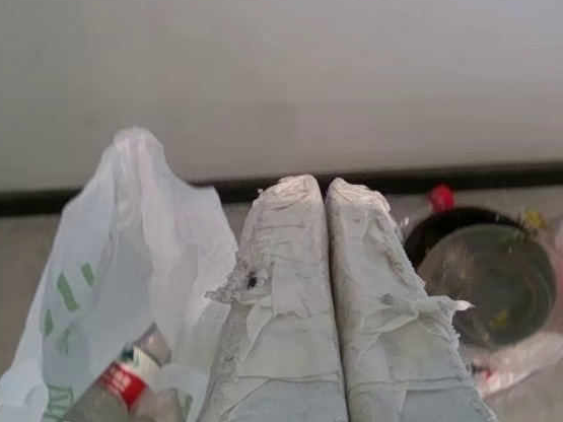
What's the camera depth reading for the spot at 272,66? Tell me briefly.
0.674 m or so.
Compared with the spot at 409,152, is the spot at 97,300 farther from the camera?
no
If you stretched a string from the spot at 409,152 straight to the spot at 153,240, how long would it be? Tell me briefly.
Looks like 0.415 m.
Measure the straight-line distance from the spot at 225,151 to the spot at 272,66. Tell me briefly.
Roughly 0.148 m in a straight line.
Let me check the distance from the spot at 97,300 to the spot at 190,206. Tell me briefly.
I get 0.105 m.
